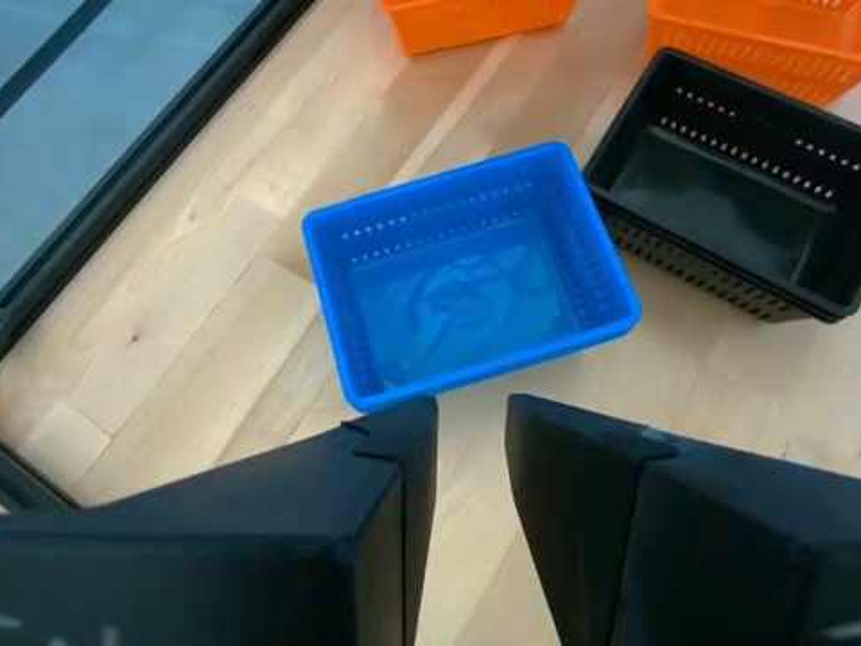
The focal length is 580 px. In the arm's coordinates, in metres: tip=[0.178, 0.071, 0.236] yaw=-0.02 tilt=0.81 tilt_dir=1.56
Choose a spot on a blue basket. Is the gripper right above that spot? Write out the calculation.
Blue basket: at (474, 286)
Spot straight below the gripper: (443, 553)
Gap right in the picture ~ 0.022 m
Gap up in the picture ~ 0.157 m
Picture right, in the arm's axes = (cos(yaw), sin(yaw)) = (cos(-0.02), sin(-0.02)) = (1.000, -0.020)
Picture up, in the arm's axes = (-sin(yaw), cos(yaw)) = (0.020, 1.000)
Move = gap right * picture right + gap up * picture up = 0.022 * (1.000, -0.020) + 0.157 * (0.020, 1.000) = (0.025, 0.157) m
New position = tip + move = (0.178, 0.071) + (0.025, 0.157) = (0.203, 0.228) m
Length of the move = sqrt(0.025**2 + 0.157**2) = 0.159 m
Lined up (within 0.02 m)? 0.159 >= 0.02, so no
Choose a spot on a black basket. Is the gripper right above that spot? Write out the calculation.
Black basket: at (754, 191)
Spot straight below the gripper: (443, 553)
Gap right in the picture ~ 0.213 m
Gap up in the picture ~ 0.224 m
Picture right, in the arm's axes = (cos(yaw), sin(yaw)) = (cos(-0.02), sin(-0.02)) = (1.000, -0.020)
Picture up, in the arm's axes = (-sin(yaw), cos(yaw)) = (0.020, 1.000)
Move = gap right * picture right + gap up * picture up = 0.213 * (1.000, -0.020) + 0.224 * (0.020, 1.000) = (0.217, 0.220) m
New position = tip + move = (0.178, 0.071) + (0.217, 0.220) = (0.395, 0.291) m
Length of the move = sqrt(0.217**2 + 0.220**2) = 0.309 m
Lined up (within 0.02 m)? 0.309 >= 0.02, so no
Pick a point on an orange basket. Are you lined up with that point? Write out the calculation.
Orange basket: at (804, 45)
Spot straight below the gripper: (443, 553)
Gap right in the picture ~ 0.241 m
Gap up in the picture ~ 0.303 m
Picture right, in the arm's axes = (cos(yaw), sin(yaw)) = (cos(-0.02), sin(-0.02)) = (1.000, -0.020)
Picture up, in the arm's axes = (-sin(yaw), cos(yaw)) = (0.020, 1.000)
Move = gap right * picture right + gap up * picture up = 0.241 * (1.000, -0.020) + 0.303 * (0.020, 1.000) = (0.247, 0.298) m
New position = tip + move = (0.178, 0.071) + (0.247, 0.298) = (0.425, 0.369) m
Length of the move = sqrt(0.247**2 + 0.298**2) = 0.387 m
Lined up (within 0.02 m)? 0.387 >= 0.02, so no
